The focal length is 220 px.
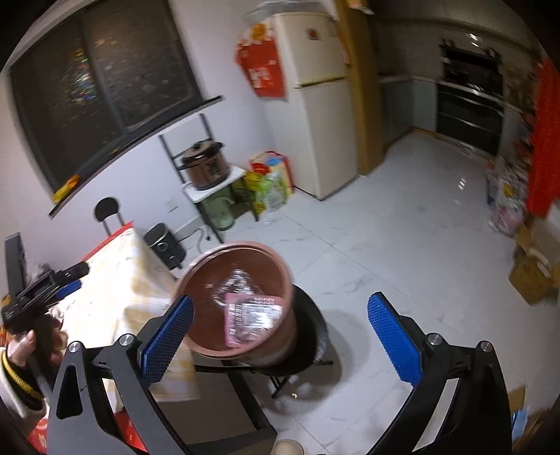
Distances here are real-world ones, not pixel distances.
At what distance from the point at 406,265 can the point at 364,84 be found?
1268 millimetres

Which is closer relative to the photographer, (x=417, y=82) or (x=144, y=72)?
(x=144, y=72)

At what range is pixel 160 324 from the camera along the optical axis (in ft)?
0.25

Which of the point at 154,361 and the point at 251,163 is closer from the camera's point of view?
the point at 154,361

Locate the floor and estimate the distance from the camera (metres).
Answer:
(403,245), 1.149 metres

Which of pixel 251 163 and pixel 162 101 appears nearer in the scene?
pixel 162 101

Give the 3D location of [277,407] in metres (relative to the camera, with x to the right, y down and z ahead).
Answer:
(-0.007, 0.762, 0.713)

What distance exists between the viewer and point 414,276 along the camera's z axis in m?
0.99

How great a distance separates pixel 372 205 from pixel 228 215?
107.6 cm

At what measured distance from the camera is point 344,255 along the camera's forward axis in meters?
1.22

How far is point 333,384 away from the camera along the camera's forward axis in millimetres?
741

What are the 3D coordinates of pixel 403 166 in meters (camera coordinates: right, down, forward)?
(1.165, -0.621, 1.712)

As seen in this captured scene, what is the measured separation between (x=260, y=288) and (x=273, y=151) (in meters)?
1.56

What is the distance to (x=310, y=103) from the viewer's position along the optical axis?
1117mm

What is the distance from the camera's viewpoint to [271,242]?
144.3 cm

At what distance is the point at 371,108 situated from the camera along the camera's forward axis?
1.36m

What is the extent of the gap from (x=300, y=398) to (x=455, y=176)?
83.03 inches

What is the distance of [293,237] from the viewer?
142.6 centimetres
